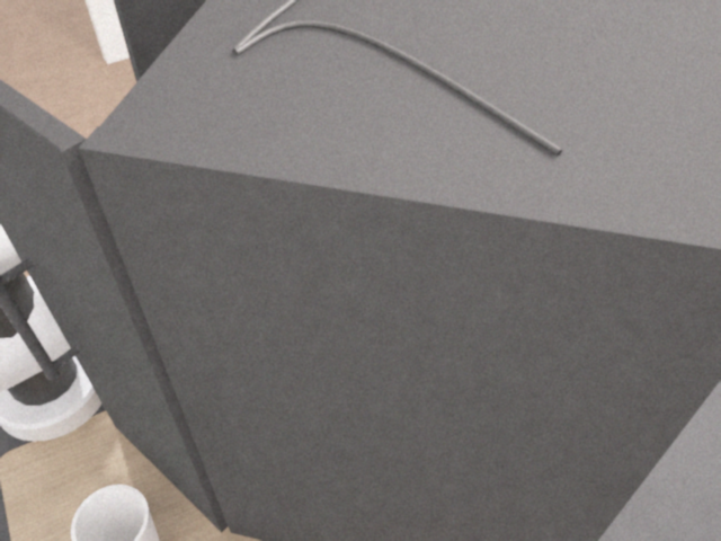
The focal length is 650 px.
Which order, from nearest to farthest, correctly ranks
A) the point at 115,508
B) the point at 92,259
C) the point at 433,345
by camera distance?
the point at 433,345 < the point at 92,259 < the point at 115,508

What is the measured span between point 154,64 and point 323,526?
427 millimetres

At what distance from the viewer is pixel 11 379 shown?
0.659 metres

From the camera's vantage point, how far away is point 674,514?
0.680 meters

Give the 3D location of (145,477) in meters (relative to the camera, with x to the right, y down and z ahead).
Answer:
(-0.234, 0.225, 0.705)

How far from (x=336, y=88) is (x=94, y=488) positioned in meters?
0.558

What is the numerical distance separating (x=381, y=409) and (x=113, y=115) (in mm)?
234

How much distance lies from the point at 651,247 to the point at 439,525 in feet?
1.127

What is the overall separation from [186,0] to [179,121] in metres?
0.284

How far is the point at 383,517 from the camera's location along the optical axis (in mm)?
543

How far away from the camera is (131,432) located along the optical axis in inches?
26.75

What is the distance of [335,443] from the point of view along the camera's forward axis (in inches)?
18.26

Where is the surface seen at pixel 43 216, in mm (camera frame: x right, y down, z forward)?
(-195, -33, 398)

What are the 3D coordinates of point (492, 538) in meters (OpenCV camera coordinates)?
(0.107, 0.216, 0.521)

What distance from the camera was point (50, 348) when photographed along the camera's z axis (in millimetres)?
665

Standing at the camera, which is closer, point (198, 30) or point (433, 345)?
point (433, 345)

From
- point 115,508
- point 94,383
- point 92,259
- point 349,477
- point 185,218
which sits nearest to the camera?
point 185,218

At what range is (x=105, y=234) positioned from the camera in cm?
34.9

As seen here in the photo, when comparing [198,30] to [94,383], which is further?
[94,383]

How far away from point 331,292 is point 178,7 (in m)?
0.344

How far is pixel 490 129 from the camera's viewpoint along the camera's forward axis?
1.034 feet

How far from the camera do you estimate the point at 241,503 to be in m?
0.595

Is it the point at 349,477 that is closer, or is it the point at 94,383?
the point at 349,477
